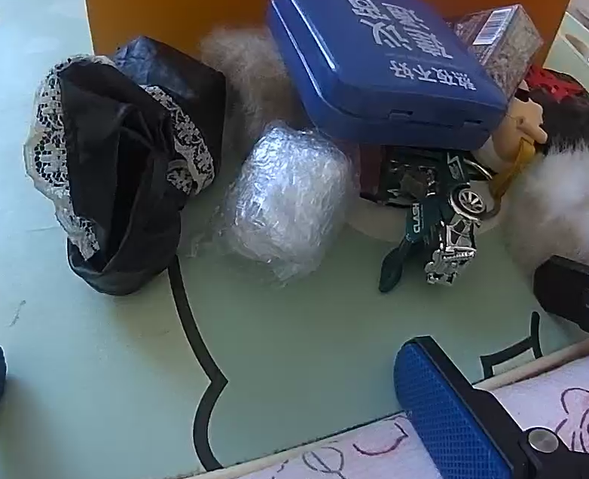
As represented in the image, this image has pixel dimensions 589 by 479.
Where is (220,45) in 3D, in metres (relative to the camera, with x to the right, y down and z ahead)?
(-0.024, -0.068, 0.151)

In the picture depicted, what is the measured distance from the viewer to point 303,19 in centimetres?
13.0

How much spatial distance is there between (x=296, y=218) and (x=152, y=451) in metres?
0.07

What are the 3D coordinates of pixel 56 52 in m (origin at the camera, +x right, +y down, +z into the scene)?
(-0.116, -0.094, 0.197)

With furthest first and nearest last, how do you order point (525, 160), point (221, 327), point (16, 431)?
point (525, 160) → point (221, 327) → point (16, 431)

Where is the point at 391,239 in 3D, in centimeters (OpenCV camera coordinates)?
(3.3, 0.0, 15.7)

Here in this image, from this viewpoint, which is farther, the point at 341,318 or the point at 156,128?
the point at 341,318

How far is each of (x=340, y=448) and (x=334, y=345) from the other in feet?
0.11

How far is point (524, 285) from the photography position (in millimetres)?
156

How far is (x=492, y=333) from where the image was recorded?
0.467 feet

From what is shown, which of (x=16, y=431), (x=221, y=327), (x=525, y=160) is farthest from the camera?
(x=525, y=160)

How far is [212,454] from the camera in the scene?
107 mm

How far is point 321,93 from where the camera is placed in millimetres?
121

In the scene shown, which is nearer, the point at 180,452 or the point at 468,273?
the point at 180,452

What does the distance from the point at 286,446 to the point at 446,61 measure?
11.9 cm

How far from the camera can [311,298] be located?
139 millimetres

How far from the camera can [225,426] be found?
0.11m

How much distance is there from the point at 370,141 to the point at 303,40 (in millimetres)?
36

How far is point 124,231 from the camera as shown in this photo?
0.364 feet

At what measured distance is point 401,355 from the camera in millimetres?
120

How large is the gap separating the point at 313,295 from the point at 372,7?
0.10 metres

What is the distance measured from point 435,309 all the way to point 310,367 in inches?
1.83
